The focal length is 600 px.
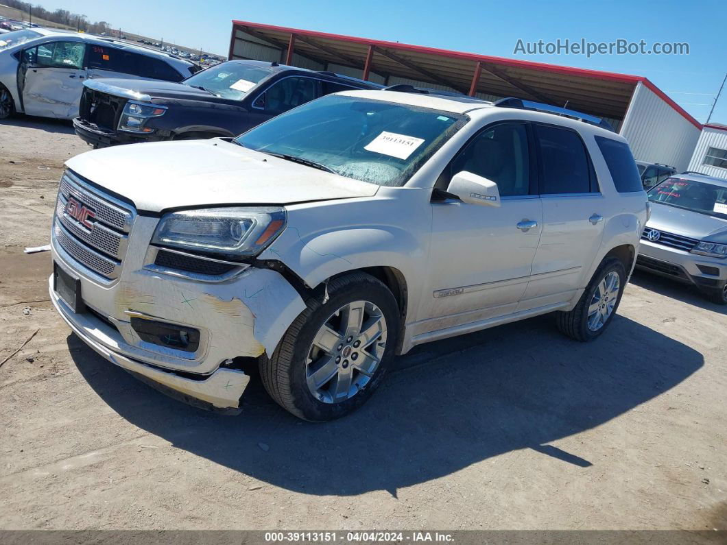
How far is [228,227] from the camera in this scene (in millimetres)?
2920

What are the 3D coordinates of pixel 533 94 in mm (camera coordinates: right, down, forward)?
(5971, -6272, 20985)

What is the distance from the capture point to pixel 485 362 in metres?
4.87

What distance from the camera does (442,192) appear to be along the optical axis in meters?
3.71

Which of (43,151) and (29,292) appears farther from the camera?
(43,151)

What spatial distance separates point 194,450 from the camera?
304 cm

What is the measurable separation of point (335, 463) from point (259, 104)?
6202 millimetres

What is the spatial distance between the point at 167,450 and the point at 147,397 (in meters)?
0.52

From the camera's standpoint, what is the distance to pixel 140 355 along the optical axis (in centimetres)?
300

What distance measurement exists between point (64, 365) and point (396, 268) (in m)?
2.06

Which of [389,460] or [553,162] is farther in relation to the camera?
[553,162]

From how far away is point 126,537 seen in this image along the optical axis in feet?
7.91

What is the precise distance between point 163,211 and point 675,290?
858 cm

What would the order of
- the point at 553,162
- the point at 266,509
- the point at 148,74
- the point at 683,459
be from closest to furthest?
the point at 266,509, the point at 683,459, the point at 553,162, the point at 148,74

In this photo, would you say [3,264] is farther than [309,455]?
Yes

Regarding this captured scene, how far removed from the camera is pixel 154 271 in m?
2.93

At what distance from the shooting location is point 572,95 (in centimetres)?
1950

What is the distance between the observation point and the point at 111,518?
2496 millimetres

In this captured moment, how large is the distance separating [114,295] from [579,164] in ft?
12.7

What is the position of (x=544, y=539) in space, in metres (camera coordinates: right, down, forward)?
(0.89, 1.31, 2.94)

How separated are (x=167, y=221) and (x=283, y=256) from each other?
60cm

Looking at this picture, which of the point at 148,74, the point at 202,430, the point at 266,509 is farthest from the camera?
the point at 148,74

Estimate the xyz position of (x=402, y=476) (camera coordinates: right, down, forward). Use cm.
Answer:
(21, 108, 316)
